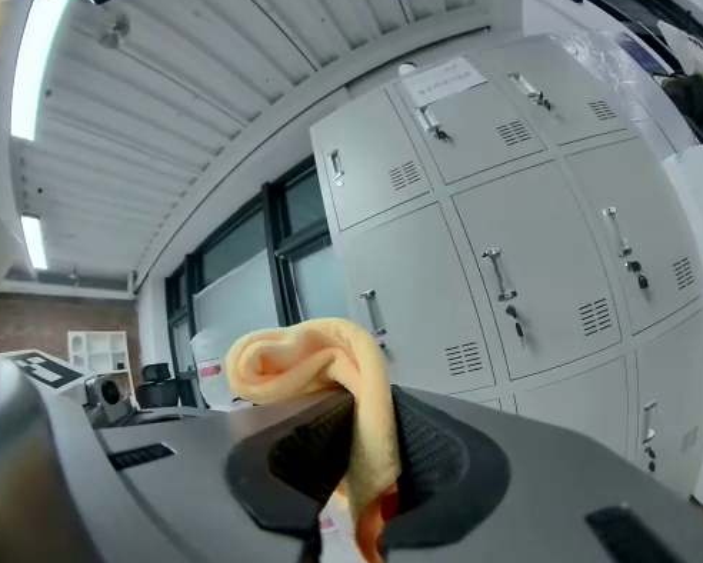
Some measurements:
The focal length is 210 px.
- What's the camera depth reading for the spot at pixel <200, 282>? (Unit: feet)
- 8.7 ft
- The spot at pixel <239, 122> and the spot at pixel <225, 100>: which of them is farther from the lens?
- The spot at pixel <239, 122>
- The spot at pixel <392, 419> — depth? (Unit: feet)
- 0.3 ft
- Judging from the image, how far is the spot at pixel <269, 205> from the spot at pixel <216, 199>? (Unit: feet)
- 2.1 ft
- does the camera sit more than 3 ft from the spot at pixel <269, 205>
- Yes
